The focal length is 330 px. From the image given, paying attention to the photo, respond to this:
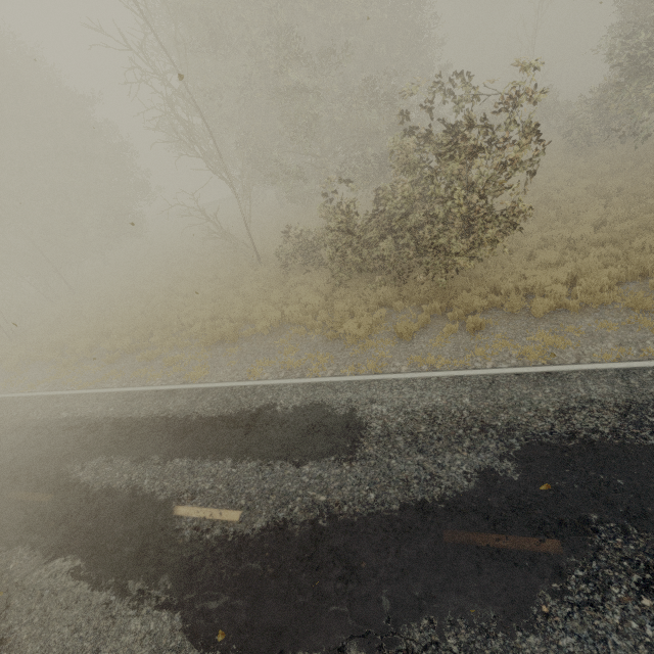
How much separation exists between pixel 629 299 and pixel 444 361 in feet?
15.5

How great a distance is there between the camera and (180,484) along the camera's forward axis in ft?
22.4

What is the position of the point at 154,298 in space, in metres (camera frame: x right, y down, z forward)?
(-9.03, -1.47, 17.16)

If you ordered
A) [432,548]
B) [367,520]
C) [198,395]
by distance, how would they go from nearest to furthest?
[432,548], [367,520], [198,395]

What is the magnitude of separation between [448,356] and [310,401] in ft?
12.1

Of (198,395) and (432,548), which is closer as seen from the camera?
(432,548)

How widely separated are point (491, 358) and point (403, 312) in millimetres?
3343

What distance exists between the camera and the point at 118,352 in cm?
1304

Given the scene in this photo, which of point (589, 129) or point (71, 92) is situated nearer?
point (589, 129)

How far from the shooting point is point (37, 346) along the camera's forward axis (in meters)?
15.7

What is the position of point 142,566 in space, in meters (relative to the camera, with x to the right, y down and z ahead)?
(-3.17, 4.12, 5.62)

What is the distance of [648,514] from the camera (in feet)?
14.5

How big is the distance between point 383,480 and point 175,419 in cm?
584

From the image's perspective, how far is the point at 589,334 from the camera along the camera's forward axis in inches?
306

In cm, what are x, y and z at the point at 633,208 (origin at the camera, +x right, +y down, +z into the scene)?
(1128, -435, 1205)

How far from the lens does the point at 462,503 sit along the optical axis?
515cm

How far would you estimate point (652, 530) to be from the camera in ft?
14.0

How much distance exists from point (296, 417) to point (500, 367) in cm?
484

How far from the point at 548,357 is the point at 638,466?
2928 mm

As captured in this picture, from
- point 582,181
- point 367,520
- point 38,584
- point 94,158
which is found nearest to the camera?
point 367,520

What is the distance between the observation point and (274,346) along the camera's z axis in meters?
10.9
